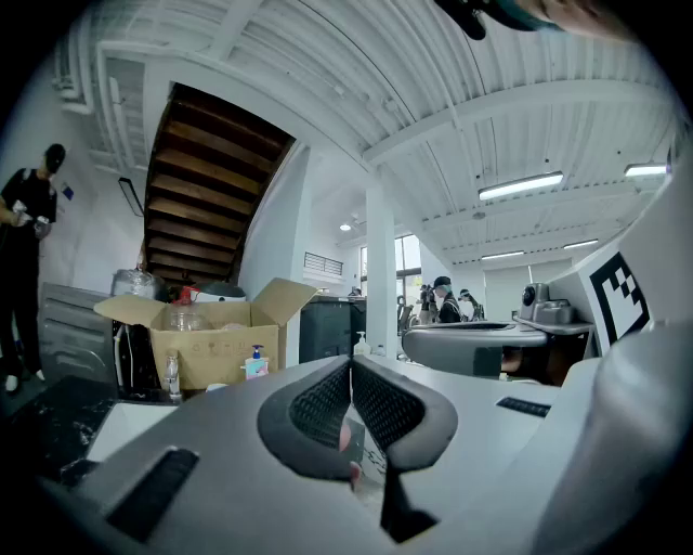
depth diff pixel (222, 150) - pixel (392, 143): -0.31 m
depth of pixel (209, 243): 1.64 m
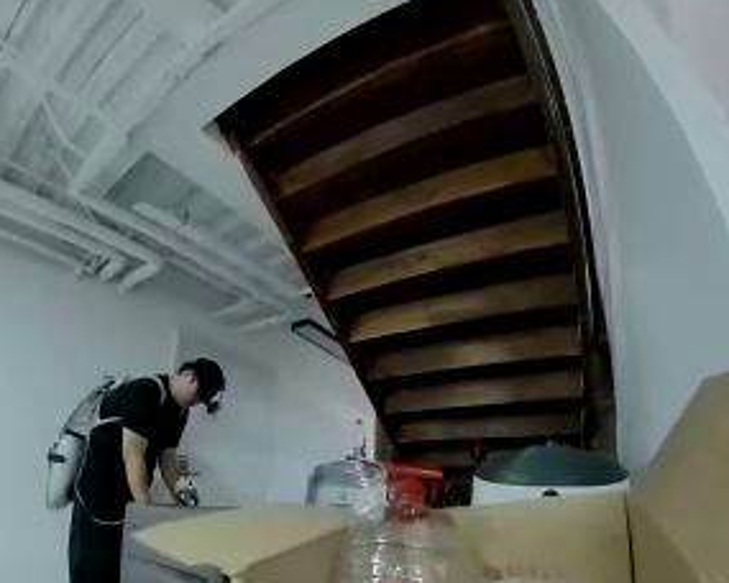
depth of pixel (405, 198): 1.73 m
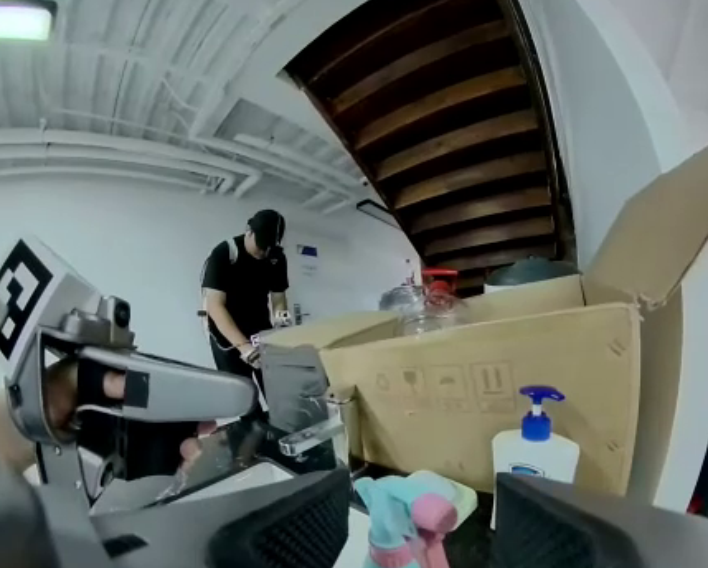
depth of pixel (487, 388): 0.24 m
